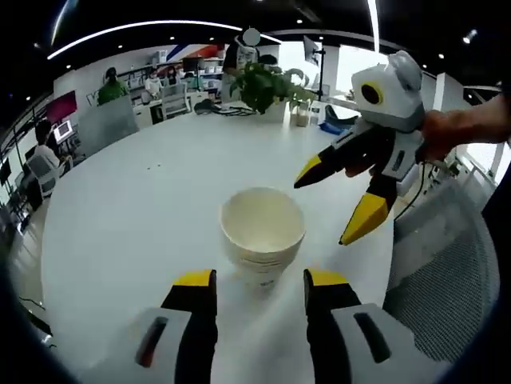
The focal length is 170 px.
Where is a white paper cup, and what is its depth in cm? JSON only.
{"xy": [261, 220], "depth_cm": 16.0}
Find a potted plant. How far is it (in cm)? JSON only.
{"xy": [265, 88], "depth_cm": 60.5}
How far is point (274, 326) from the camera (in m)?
0.153
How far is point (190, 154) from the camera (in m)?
0.482
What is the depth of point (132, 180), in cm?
37.3
